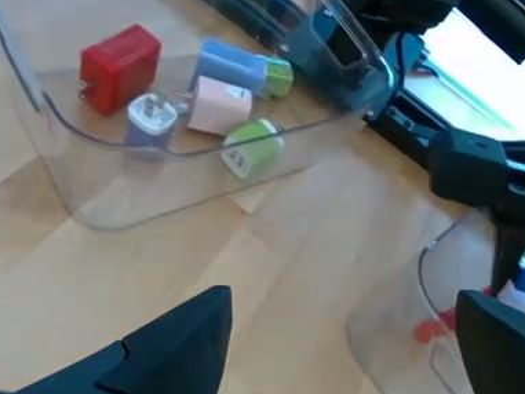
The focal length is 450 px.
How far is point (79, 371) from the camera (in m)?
0.06
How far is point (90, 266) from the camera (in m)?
0.29
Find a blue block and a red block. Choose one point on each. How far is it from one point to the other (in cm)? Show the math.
Blue block: at (230, 65), depth ~ 36.7 cm
Red block: at (120, 61), depth ~ 31.9 cm
Difference in the image plane ~ 7.3 cm
Depth difference = 36.7 - 31.9 = 4.8 cm
Straight-line distance = sqrt(difference in the image plane**2 + depth difference**2) = sqrt(7.3**2 + 4.8**2) = 8.7 cm
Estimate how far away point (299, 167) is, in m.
0.40
